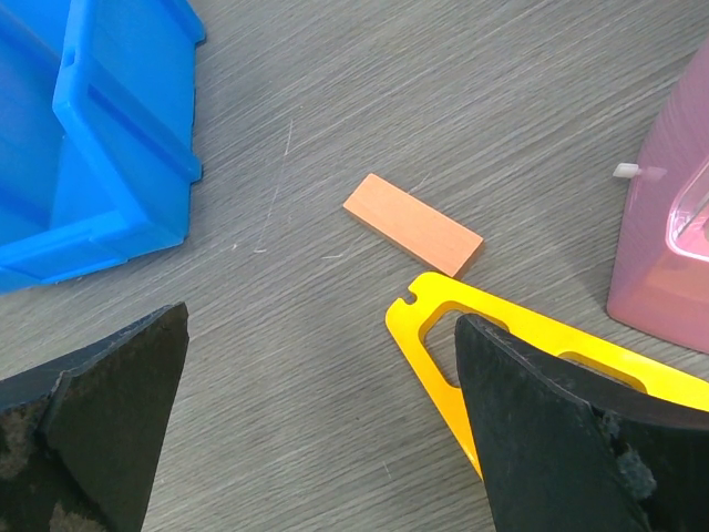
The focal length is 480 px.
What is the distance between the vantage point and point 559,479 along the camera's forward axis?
85 mm

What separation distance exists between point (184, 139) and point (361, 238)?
0.496ft

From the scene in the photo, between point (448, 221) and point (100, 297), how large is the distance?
0.235 meters

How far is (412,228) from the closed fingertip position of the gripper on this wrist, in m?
0.113

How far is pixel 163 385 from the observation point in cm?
12.7

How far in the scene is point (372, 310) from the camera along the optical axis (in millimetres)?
253

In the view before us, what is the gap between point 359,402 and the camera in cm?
23.8

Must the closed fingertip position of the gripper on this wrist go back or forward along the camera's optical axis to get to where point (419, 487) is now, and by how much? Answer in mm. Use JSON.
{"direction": "forward", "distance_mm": 67}

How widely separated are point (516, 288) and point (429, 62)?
156mm

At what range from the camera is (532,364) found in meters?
0.102

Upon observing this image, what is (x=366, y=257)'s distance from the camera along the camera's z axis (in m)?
0.265

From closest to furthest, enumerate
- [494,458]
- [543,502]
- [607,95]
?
[543,502], [494,458], [607,95]

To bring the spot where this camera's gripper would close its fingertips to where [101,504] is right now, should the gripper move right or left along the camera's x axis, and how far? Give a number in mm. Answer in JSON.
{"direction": "left", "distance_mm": 40}

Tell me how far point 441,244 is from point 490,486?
5.39 inches

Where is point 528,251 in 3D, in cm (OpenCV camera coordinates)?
(8.5, -0.7, 24.0)

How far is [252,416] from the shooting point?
0.827 feet

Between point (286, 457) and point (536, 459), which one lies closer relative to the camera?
point (536, 459)

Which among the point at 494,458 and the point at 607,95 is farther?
the point at 607,95

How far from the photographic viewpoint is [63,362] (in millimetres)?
96

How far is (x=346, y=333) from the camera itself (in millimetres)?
253

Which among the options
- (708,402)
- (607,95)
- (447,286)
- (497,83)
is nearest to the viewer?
(708,402)

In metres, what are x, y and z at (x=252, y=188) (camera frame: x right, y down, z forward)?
(-0.067, -0.050, 0.308)

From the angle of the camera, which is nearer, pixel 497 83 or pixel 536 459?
pixel 536 459

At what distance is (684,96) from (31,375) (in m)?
0.235

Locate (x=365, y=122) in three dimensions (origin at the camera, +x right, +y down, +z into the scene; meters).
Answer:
(0.006, -0.090, 0.300)

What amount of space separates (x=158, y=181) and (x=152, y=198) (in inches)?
0.74

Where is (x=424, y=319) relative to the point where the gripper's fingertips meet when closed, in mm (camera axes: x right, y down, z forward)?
(44, 8, 78)
